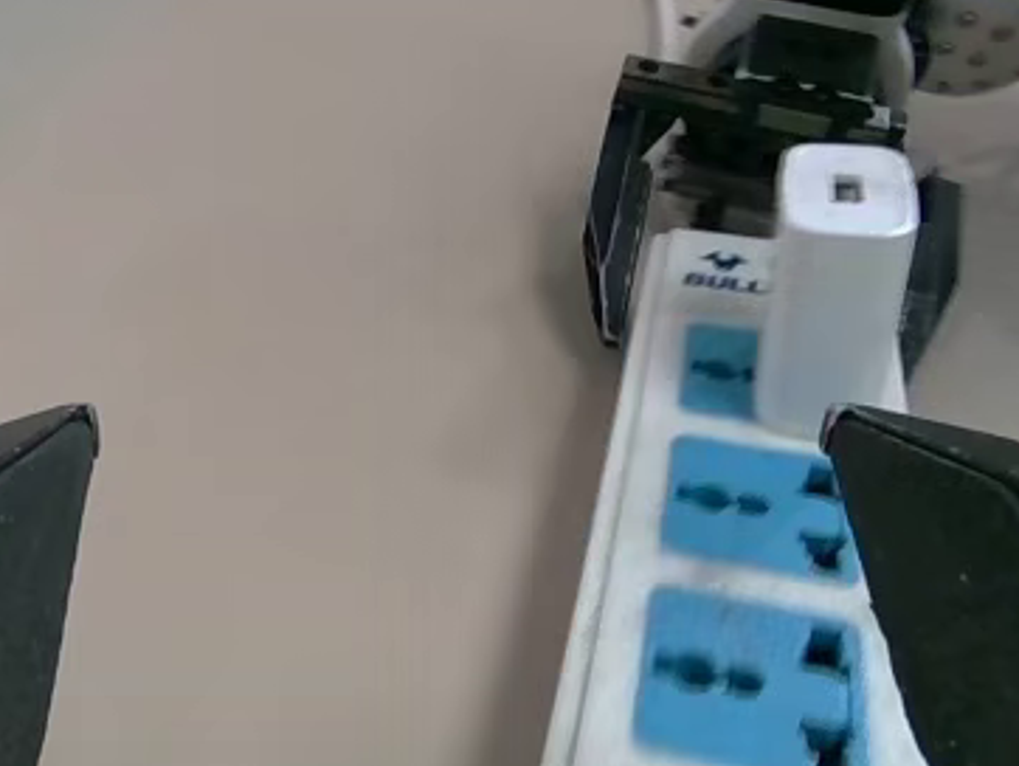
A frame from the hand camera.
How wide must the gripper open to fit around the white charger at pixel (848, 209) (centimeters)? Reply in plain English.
The white charger at pixel (848, 209) is roughly 2.4 centimeters across.
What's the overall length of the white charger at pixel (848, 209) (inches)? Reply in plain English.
Measured end to end, the white charger at pixel (848, 209) is approximately 2.2 inches.
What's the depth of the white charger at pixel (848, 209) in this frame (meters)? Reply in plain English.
In this image, the depth of the white charger at pixel (848, 209) is roughly 0.207 meters.
